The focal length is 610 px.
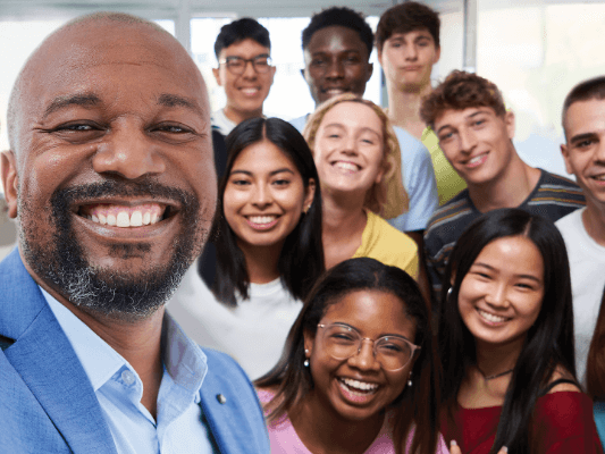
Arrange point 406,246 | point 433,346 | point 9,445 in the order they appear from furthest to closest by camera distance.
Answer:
point 406,246
point 433,346
point 9,445

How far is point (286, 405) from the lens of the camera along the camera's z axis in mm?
1839

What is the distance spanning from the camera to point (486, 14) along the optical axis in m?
2.61

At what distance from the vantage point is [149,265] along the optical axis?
2.89 feet

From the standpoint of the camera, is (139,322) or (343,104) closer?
(139,322)

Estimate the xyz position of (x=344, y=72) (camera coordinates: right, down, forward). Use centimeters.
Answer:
(17, -62, 244)

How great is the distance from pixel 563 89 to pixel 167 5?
1687mm

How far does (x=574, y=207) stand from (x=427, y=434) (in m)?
1.14

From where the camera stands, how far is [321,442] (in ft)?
5.84

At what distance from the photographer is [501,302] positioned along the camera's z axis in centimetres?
192

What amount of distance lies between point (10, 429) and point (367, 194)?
1799 millimetres

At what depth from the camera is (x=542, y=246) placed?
1957mm

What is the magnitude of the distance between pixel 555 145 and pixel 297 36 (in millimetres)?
1141

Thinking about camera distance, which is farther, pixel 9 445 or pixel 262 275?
pixel 262 275

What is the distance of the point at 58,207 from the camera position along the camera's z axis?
2.77ft

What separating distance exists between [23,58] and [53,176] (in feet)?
5.35

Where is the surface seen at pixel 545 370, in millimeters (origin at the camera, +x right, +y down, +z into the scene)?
(768, 454, 1935)

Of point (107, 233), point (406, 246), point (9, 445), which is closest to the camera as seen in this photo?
point (9, 445)

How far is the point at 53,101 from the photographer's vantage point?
34.5 inches

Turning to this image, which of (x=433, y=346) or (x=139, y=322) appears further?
(x=433, y=346)

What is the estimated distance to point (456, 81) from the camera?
2.35m

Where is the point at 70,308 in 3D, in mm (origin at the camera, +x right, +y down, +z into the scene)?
(-340, 119, 886)

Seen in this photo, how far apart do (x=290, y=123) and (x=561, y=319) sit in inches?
45.0
